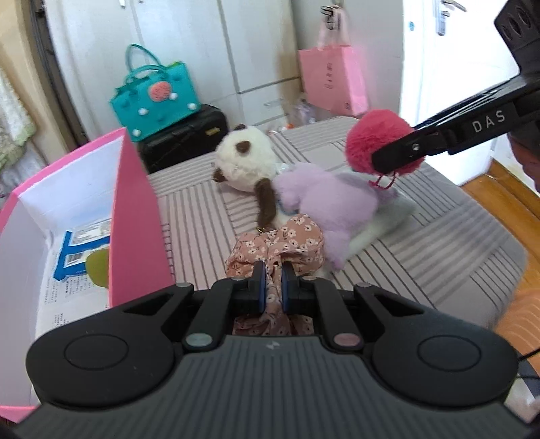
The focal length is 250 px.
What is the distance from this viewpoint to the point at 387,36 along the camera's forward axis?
22.28 inches

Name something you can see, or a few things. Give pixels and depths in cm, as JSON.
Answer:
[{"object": "pompom", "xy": [375, 138], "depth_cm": 16.6}, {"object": "striped bed", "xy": [422, 243], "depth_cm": 20.8}, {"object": "open pink box", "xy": [135, 216], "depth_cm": 17.4}, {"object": "lilac plush", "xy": [324, 199], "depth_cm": 19.6}, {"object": "pink floral cloth", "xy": [280, 247], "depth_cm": 14.8}, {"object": "panda plush", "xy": [243, 159], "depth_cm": 25.6}]

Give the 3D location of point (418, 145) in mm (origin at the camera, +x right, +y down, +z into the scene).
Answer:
(87, -37, 128)

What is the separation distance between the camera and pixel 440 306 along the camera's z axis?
0.159 meters

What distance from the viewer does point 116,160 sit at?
25.6 cm

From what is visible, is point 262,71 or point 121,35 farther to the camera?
point 262,71

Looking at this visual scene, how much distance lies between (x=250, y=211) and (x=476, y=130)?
224 millimetres

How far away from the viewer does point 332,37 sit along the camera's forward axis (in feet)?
2.452

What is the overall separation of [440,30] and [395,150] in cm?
78.5

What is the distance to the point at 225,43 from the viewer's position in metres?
0.864

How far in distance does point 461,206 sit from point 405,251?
0.358ft

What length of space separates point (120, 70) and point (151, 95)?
23.9cm

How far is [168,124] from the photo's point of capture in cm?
79.9

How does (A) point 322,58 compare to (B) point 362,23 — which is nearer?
(B) point 362,23

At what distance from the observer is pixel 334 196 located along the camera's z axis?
0.644ft

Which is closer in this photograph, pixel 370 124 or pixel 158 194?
pixel 370 124

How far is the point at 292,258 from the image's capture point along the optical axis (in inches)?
5.71

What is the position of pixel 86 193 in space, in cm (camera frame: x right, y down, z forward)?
(-23.4, -1.9, 25.7)
